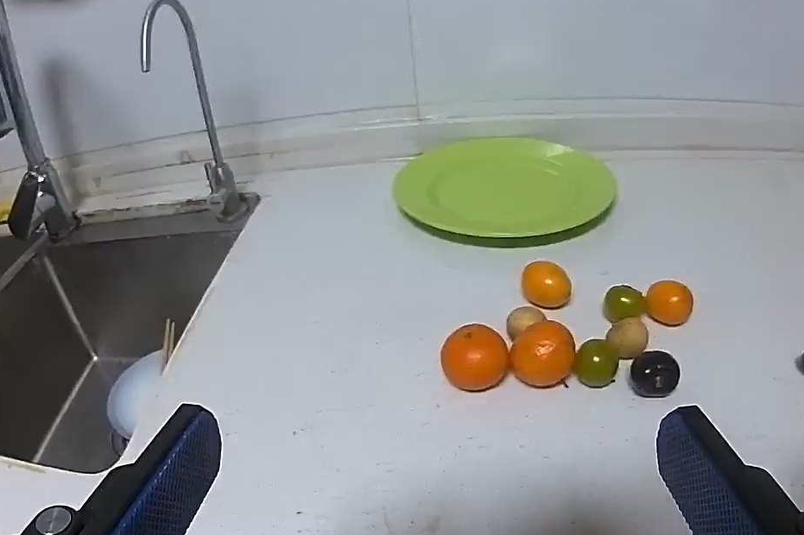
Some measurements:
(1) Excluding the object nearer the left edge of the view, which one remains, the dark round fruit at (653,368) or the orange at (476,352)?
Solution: the dark round fruit
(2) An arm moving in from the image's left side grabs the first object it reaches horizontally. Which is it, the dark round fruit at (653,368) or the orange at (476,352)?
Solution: the orange
